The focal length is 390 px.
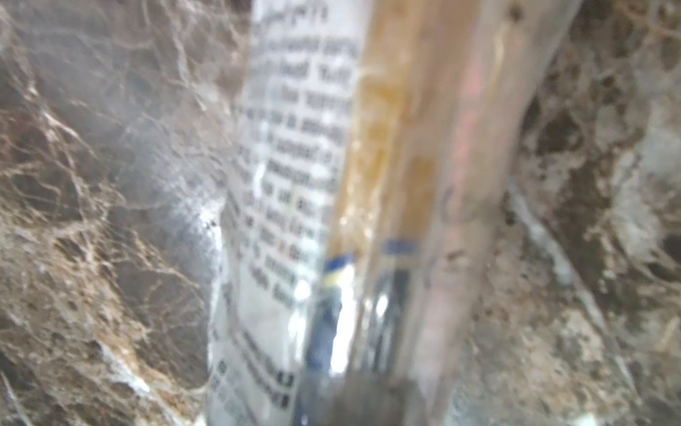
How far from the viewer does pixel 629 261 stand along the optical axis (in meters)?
0.097

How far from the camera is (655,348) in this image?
102mm

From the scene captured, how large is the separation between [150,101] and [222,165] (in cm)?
2.3

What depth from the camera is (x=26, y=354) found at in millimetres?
114

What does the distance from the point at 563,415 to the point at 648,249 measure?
1.83 inches

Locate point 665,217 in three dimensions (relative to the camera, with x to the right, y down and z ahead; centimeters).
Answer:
(7.5, 0.1, 9.4)

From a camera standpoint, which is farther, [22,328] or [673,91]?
[22,328]

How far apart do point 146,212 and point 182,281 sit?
0.78 inches

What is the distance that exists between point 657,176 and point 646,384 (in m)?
0.051

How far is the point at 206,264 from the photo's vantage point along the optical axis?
0.338ft

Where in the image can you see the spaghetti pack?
(356, 179)

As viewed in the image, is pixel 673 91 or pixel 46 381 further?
pixel 46 381

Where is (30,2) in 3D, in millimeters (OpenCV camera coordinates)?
(-77, -49, 92)

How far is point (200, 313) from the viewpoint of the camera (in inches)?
4.18

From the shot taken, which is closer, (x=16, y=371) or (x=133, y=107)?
(x=133, y=107)

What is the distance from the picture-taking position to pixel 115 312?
108 mm

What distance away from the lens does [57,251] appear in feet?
0.347

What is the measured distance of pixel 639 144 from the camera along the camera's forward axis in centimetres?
9.0
